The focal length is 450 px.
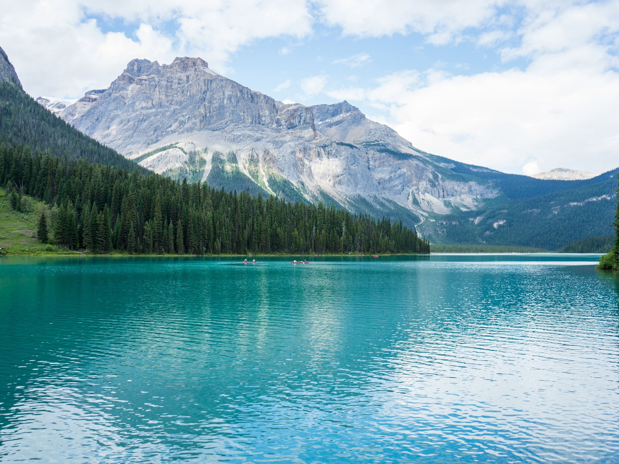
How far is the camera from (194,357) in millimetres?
29490

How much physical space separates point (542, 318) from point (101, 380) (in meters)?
39.0

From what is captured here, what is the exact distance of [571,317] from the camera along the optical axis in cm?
4414

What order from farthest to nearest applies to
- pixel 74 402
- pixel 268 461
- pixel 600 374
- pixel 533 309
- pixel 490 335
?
1. pixel 533 309
2. pixel 490 335
3. pixel 600 374
4. pixel 74 402
5. pixel 268 461

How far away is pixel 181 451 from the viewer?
53.8 feet

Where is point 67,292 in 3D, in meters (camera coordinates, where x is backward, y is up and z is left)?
(-58.77, -7.83, 30.90)

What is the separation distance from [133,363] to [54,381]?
451 centimetres

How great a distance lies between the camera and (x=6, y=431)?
17941 millimetres

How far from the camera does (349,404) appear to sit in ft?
69.6

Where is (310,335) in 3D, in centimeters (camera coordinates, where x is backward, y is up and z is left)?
(-3634, -827, -9)

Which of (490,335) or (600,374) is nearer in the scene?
(600,374)

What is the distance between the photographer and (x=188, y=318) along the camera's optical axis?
43.1 meters

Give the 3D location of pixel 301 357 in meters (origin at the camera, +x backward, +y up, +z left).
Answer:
(-29.65, -8.20, 0.53)

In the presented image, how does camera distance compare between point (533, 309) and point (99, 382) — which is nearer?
point (99, 382)

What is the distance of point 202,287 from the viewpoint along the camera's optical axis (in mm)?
69983

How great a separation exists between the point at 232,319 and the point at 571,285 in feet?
198

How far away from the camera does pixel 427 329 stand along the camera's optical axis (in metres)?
38.7

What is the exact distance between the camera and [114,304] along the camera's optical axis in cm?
5029

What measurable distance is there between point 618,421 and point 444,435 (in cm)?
786

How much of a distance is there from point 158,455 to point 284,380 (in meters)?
9.40

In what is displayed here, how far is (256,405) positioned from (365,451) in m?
6.28

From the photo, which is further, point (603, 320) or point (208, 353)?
point (603, 320)

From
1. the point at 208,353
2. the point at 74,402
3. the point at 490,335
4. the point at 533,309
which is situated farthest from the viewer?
the point at 533,309
